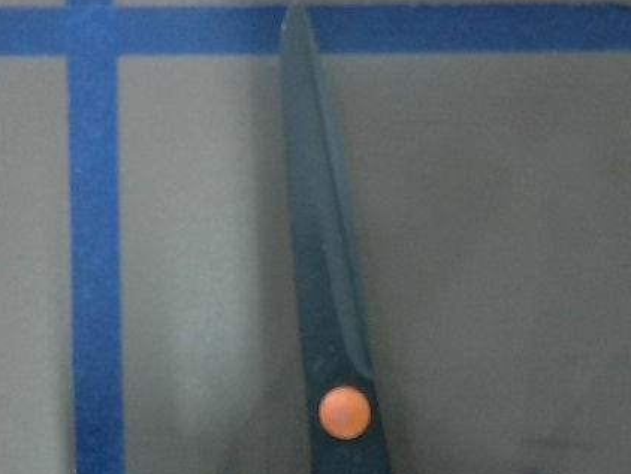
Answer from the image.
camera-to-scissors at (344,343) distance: 6 inches
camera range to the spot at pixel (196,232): 6 inches
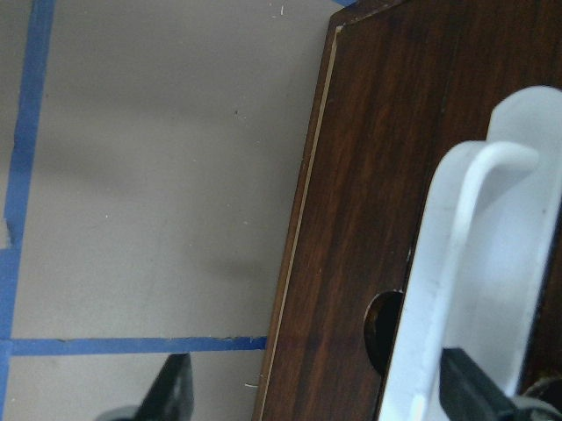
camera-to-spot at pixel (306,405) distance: 9 inches
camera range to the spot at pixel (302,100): 11 inches
